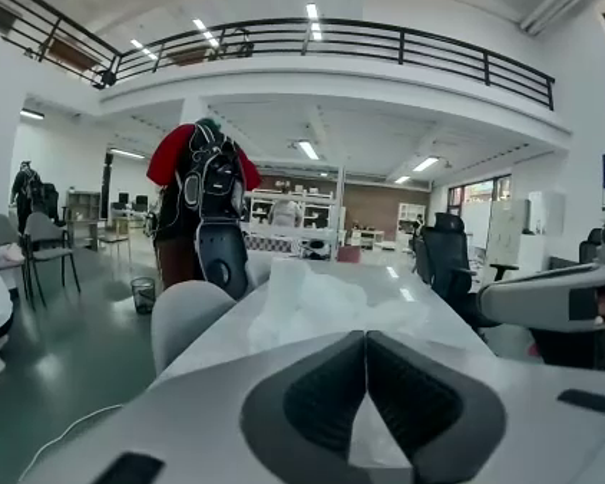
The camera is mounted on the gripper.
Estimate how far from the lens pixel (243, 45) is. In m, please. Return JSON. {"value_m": 2.630}
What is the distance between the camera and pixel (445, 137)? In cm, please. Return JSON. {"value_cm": 301.4}
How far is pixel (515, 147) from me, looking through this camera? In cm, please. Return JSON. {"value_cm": 245.0}
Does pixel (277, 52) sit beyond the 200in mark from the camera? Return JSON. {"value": false}
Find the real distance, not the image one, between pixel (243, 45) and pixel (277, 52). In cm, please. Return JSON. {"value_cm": 63.2}
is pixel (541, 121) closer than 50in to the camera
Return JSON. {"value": false}
